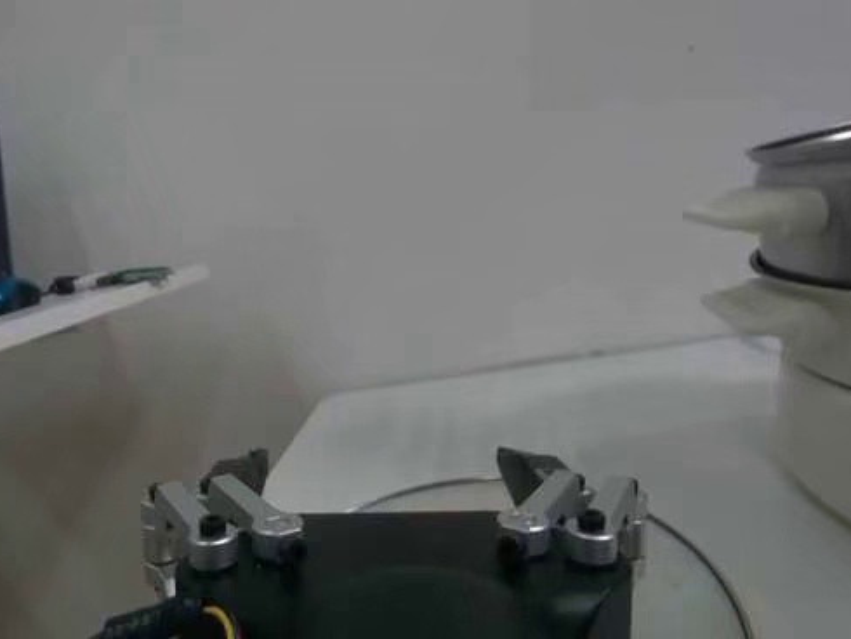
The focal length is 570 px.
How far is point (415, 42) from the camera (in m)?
0.66
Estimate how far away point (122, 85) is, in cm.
75.3
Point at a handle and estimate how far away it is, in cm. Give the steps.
Pixel: (763, 212)
Endpoints: (685, 212), (827, 212)
Span in the image = 827 - 685 = 142 px
Actual span ~ 7.6 cm
Depth = focal length * actual span / span in the image = 570 * 7.6 / 142 = 30.5 cm
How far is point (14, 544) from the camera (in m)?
0.99
